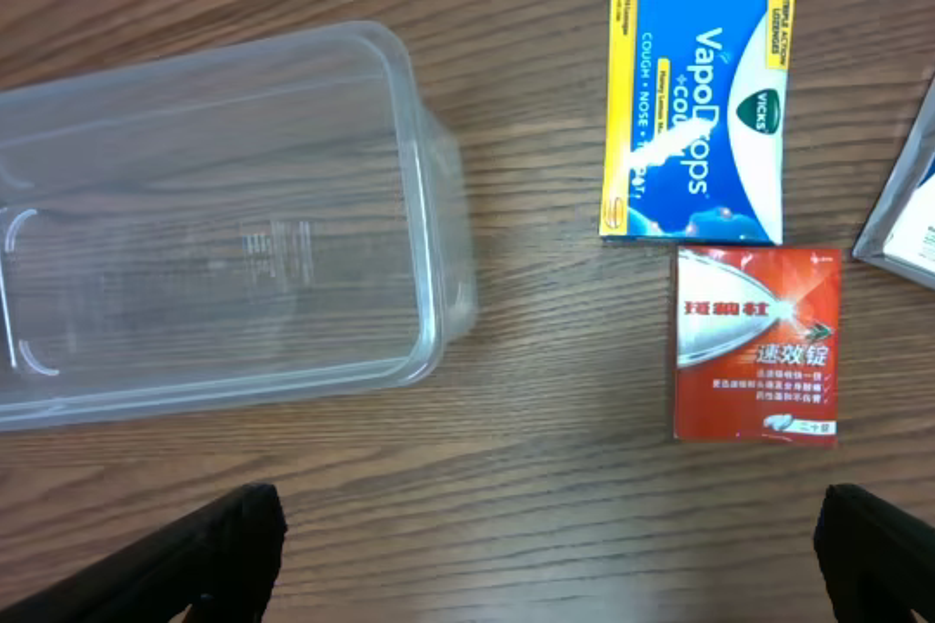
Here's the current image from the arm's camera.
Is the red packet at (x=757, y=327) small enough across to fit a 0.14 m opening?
yes
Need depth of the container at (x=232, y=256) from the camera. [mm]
320 mm.
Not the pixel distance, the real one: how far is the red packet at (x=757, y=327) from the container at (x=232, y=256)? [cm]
28.4 cm
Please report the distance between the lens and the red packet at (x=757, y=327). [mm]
It's 247 mm away.
